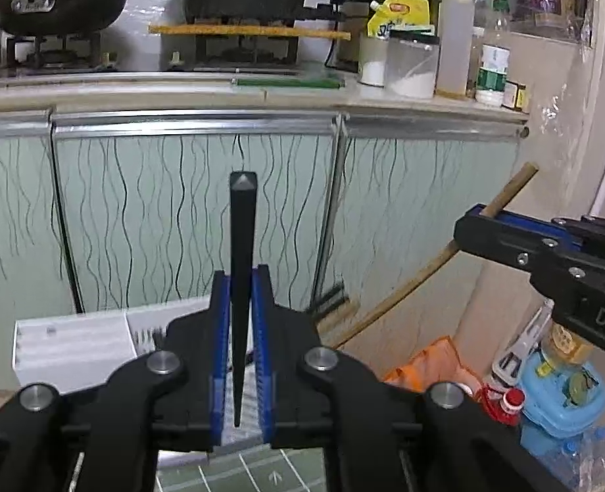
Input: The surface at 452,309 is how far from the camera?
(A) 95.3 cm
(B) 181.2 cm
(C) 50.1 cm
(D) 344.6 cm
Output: A
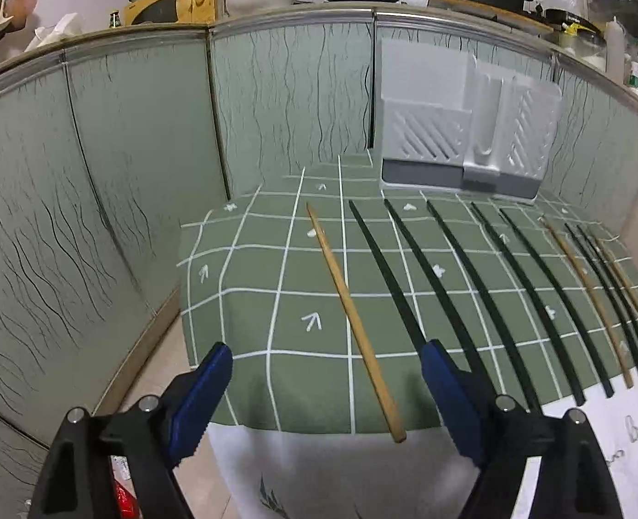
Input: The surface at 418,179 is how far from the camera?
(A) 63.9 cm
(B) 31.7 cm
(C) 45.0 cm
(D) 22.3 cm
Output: B
